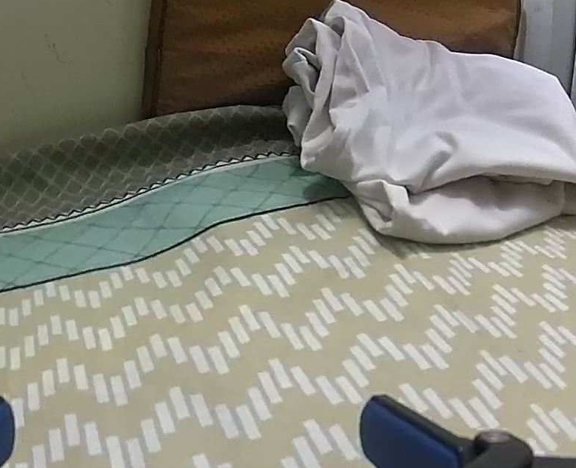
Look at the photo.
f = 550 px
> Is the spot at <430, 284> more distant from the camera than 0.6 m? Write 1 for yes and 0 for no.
0
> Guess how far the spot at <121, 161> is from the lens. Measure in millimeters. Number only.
375
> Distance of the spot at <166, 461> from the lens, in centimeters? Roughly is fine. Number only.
17
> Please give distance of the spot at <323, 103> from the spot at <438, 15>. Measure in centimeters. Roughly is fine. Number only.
20
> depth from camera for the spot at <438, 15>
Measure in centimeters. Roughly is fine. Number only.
46
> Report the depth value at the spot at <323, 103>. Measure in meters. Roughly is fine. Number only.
0.34
